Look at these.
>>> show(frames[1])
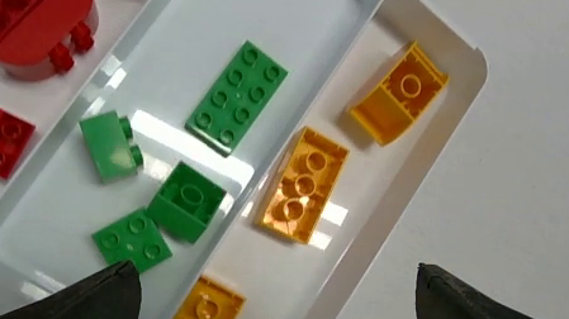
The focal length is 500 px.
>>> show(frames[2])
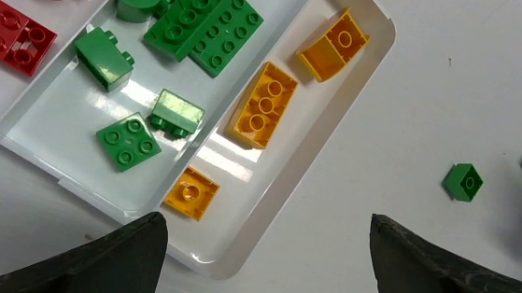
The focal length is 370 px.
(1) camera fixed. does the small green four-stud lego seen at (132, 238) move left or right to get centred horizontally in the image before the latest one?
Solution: right
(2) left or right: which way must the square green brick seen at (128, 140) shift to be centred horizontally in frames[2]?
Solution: right
